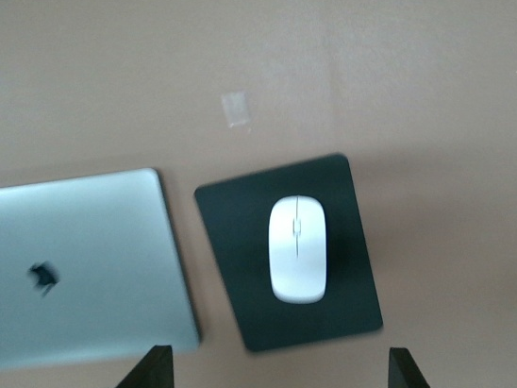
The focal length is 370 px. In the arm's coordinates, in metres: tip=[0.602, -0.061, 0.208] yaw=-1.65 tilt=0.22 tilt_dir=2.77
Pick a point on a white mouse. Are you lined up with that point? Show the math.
White mouse: pixel (296, 223)
Spot straight below the gripper: (307, 216)
Gap right in the image: about -0.011 m
Gap up in the image: about -0.007 m
Image right, in the arm's axes = (cos(yaw), sin(yaw)) = (cos(-1.65), sin(-1.65)) = (-0.079, -0.997)
Image up, in the arm's axes = (-sin(yaw), cos(yaw)) = (0.997, -0.079)
Move = gap right * image right + gap up * image up = -0.011 * (-0.079, -0.997) + (-0.007) * (0.997, -0.079) = (-0.006, 0.012) m
New position = tip + move = (0.602, -0.061) + (-0.006, 0.012) = (0.596, -0.049) m
Distance to move = sqrt((-0.006)^2 + 0.012^2) = 0.013 m
Lined up (within 0.02 m)? 0.013 < 0.02, so yes
